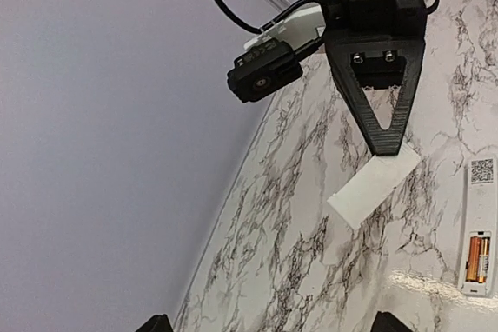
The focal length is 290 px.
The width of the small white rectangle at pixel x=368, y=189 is 2.3 cm.
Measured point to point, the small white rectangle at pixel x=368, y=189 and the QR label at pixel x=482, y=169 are 19.0 cm apart.
